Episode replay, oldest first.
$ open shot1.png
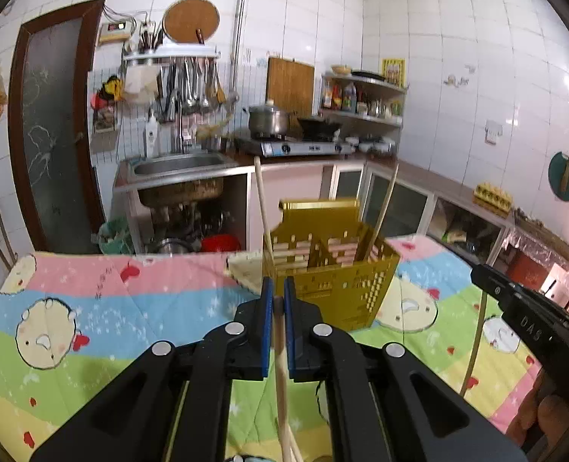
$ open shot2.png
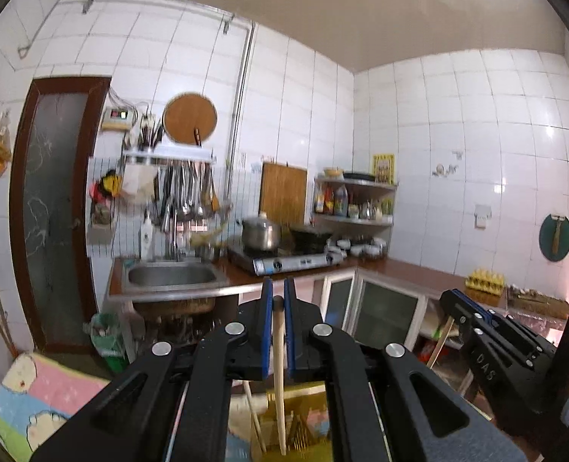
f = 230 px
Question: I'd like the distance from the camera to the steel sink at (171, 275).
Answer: ~1064mm

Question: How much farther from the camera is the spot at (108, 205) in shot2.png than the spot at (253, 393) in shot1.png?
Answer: 799mm

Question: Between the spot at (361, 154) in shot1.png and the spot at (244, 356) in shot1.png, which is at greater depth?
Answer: the spot at (361, 154) in shot1.png

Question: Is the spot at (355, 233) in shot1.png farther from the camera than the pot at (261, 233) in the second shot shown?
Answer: nope

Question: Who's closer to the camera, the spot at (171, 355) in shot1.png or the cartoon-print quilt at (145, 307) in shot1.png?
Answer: the spot at (171, 355) in shot1.png

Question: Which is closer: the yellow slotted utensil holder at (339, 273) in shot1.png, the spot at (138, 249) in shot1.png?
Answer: the yellow slotted utensil holder at (339, 273) in shot1.png

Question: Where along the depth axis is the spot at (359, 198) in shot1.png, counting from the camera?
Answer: ~1640mm

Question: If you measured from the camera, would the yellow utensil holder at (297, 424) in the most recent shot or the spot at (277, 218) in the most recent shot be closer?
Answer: the yellow utensil holder at (297, 424) in the most recent shot

